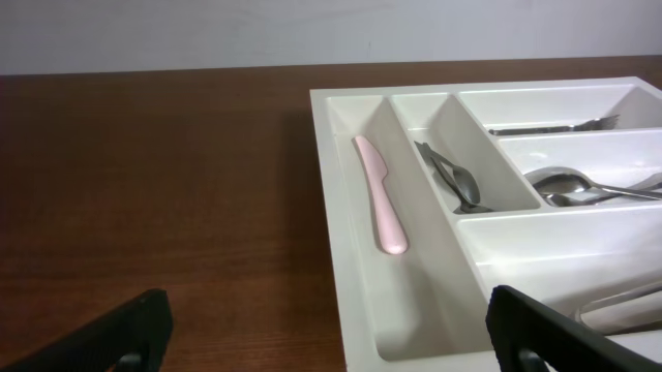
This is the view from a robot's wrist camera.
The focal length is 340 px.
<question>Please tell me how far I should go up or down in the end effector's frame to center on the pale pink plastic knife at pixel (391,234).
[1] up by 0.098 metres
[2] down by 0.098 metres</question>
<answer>2</answer>
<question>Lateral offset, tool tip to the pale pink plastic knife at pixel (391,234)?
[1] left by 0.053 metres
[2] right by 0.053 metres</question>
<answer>2</answer>
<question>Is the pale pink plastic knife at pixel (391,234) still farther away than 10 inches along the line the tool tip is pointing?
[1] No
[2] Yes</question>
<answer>1</answer>
